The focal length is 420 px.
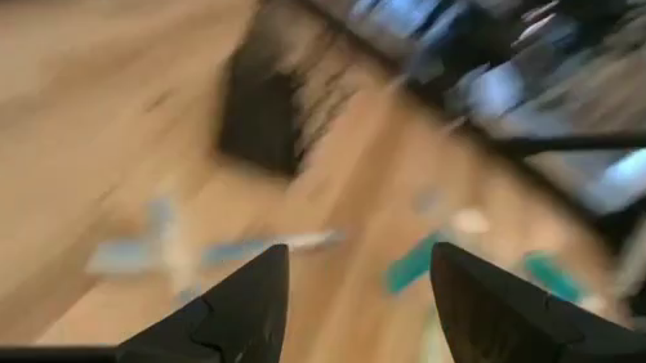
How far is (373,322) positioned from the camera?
30.8 centimetres

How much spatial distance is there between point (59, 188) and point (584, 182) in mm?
736

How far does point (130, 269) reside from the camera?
0.24 meters

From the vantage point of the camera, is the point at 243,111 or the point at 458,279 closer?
the point at 458,279

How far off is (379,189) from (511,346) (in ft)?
1.16

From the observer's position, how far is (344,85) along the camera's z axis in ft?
1.75

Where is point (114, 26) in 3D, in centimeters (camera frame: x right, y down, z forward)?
(-18.8, -14.0, 37.7)

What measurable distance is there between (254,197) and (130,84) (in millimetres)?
137

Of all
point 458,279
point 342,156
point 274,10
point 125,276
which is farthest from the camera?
point 274,10

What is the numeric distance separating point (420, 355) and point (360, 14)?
1.819 ft

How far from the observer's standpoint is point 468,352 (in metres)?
0.09

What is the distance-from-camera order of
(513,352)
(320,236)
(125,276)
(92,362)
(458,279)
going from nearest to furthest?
(92,362) < (513,352) < (458,279) < (125,276) < (320,236)

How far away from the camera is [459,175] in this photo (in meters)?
0.53

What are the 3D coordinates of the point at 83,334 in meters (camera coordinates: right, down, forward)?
(-0.121, 0.077, 0.209)

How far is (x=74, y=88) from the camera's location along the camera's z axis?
30.8cm

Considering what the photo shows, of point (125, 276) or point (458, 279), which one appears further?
point (125, 276)

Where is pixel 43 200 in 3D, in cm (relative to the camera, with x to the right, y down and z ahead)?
(-16.2, 1.1, 24.2)

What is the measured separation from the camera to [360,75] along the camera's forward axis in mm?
576

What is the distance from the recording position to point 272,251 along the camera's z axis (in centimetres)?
9.8

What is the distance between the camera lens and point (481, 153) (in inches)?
24.30

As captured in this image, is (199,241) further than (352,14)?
No

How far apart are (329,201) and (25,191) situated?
221mm

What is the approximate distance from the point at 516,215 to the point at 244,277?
1.752ft
